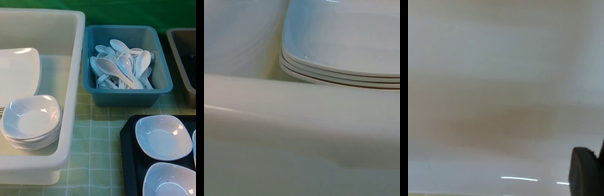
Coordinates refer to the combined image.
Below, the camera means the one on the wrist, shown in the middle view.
* **further back: the white tub at pixel (332,116) or point (277,22):** point (277,22)
* **point (256,171) camera range:** 17.7 cm
* **camera range to point (237,21):** 31.1 cm
* **point (380,5) vs point (330,99) farther:** point (380,5)
* **estimated 3D distance, point (277,22) to the white tub at pixel (332,116):** 33.3 cm
* **farther from viewpoint point (373,58) vs point (218,92):** point (373,58)
* **straight-line distance point (237,21) to point (373,58):** 17.2 cm
